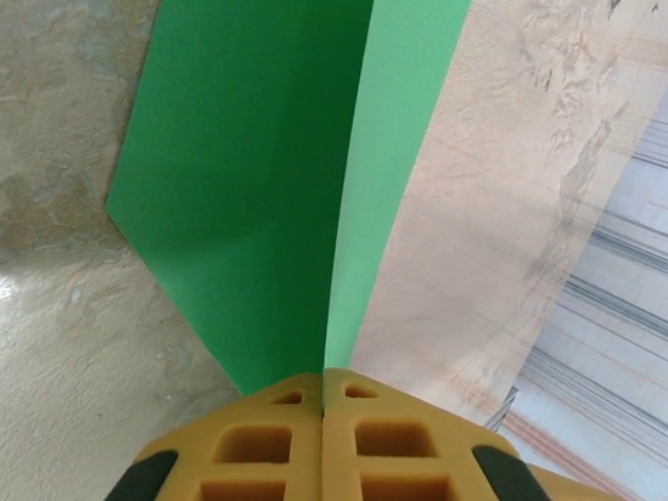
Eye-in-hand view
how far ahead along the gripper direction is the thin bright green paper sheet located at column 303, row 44 0.017 meters
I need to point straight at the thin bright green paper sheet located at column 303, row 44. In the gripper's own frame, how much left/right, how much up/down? left: 0.003 meters, up: 0.063 meters
